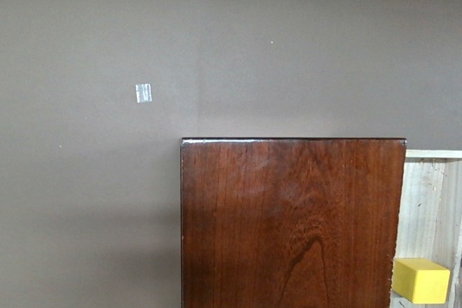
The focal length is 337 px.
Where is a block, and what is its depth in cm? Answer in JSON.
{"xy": [421, 280], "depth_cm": 45.7}
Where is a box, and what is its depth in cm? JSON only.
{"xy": [290, 242], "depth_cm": 39.1}
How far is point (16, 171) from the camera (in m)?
0.572
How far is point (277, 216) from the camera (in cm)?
38.5
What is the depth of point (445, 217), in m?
0.485
